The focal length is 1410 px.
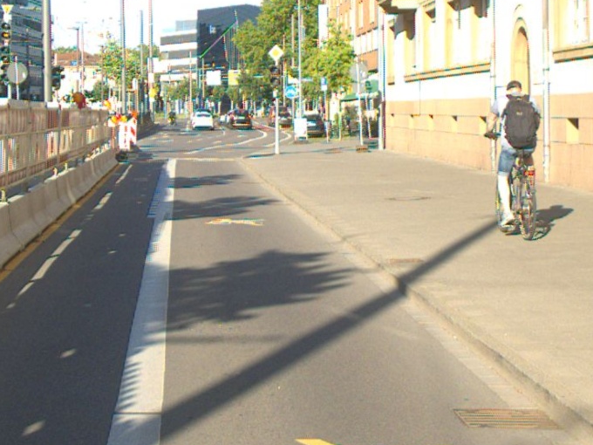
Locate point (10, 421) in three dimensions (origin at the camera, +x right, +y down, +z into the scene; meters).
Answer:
(-1.44, 0.96, 7.13)

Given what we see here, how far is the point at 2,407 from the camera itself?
754 centimetres

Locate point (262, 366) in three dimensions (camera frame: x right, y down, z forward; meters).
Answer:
(-0.21, 0.86, 8.92)

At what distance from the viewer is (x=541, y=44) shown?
27361 mm

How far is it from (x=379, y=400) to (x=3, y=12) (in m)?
36.8

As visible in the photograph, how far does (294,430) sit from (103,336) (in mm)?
3049

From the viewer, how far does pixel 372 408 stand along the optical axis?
25.2 ft

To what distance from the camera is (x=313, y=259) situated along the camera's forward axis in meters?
15.0

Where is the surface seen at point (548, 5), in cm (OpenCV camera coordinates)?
(472, -388, 2645)

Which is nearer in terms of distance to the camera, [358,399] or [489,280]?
[358,399]

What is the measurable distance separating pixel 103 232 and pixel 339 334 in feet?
27.5

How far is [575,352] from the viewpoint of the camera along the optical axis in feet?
29.6

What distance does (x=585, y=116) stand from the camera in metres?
24.5

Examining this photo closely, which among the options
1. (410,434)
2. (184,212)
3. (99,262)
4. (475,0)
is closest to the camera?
(410,434)

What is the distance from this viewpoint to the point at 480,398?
8.04 metres

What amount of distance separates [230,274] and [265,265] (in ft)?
2.79

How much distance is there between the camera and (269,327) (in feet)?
34.1

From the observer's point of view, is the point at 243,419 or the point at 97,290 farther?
the point at 97,290

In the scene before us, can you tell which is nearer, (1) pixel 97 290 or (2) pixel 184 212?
(1) pixel 97 290

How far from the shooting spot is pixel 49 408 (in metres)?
7.48

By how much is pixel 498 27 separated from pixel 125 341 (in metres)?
22.6

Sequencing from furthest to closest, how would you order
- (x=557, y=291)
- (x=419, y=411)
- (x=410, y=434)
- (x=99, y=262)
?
(x=99, y=262) > (x=557, y=291) > (x=419, y=411) > (x=410, y=434)

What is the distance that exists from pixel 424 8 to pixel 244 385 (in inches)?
1332
